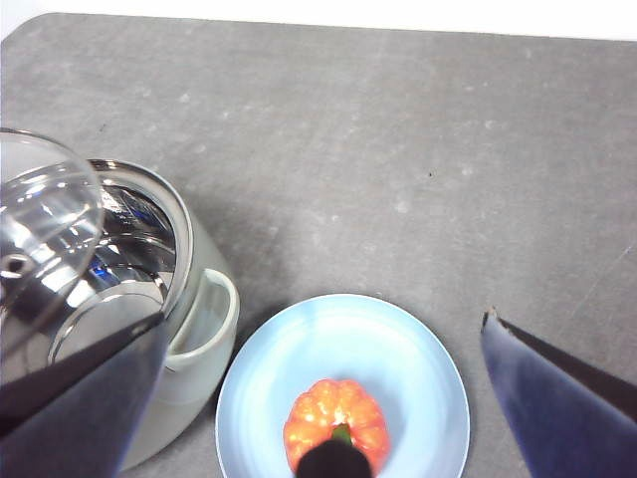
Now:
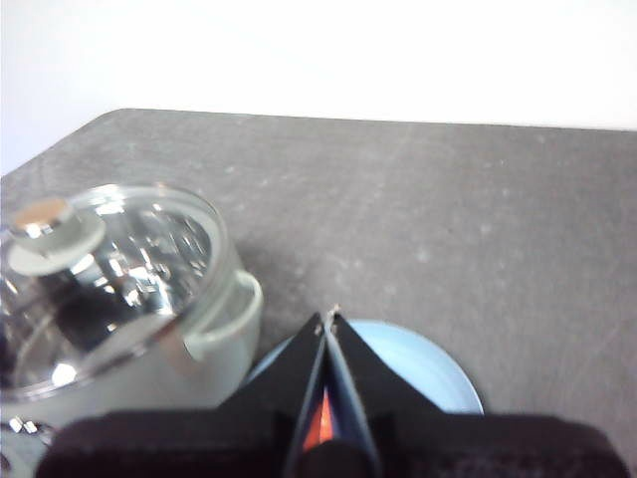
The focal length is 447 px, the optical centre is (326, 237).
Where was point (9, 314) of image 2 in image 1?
out of view
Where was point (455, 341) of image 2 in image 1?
[435, 304]
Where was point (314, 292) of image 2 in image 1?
[290, 253]
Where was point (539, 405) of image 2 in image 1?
hidden
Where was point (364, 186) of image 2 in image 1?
[337, 119]
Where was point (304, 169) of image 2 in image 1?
[268, 97]
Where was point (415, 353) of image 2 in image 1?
[396, 323]
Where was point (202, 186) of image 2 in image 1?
[155, 122]
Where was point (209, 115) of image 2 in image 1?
[151, 20]
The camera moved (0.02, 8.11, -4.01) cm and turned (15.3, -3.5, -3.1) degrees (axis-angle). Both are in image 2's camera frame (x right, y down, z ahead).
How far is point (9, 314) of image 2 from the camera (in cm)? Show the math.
Match in image 1: out of view, so can't triangulate
Depth ≈ 40.3 cm
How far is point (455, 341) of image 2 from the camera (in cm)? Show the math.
Match in image 1: (435, 304)
Lens distortion: small
With the camera's turn undone = (435, 304) rotated by (-15.3, 3.5, 3.1) degrees = (467, 444)
Parallax in y = 444 - 341 = 103 px
Pixels from centre = 444 - 237 = 207 px
Depth = (focal length · move down - pixels from centre · move ahead) / parallax = (447 · 8.11 - 207 · (-4.01)) / 103 = (3625.17 - (-830.07)) / 103 = 4455.24 / 103 = 43.3 cm
